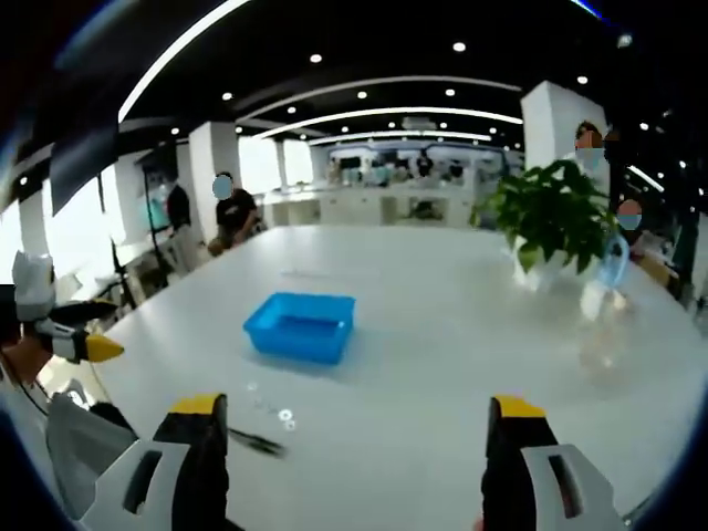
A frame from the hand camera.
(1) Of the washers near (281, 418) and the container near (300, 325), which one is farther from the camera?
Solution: The container.
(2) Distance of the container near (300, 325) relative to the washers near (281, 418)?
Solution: 20.2 cm.
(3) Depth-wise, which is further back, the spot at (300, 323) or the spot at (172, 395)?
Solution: The spot at (300, 323).
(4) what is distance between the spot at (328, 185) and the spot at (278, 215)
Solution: 224.5 cm.
